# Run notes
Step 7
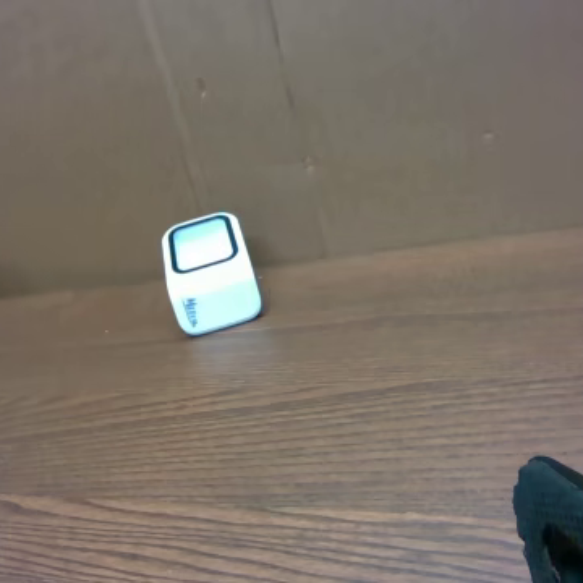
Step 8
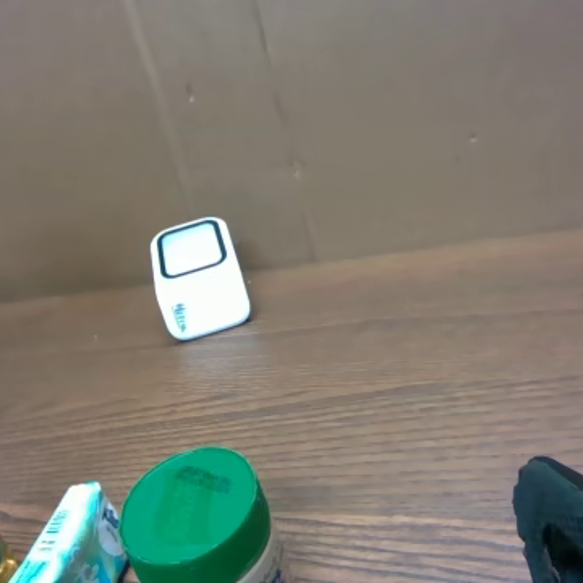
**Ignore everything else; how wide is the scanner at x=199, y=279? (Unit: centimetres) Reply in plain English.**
Edge to edge, the scanner at x=199, y=279 spans 9.0 cm.

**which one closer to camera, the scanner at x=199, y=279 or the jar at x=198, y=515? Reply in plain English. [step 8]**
Of the jar at x=198, y=515 and the scanner at x=199, y=279, the one nearer the lens is the jar.

